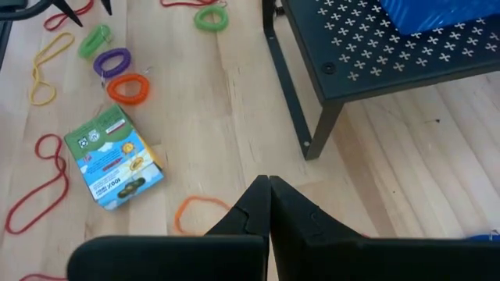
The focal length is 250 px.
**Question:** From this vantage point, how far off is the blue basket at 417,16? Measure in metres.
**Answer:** About 0.161 metres

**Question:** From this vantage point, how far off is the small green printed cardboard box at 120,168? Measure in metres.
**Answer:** About 0.275 metres

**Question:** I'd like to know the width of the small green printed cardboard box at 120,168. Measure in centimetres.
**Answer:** About 7.4 centimetres

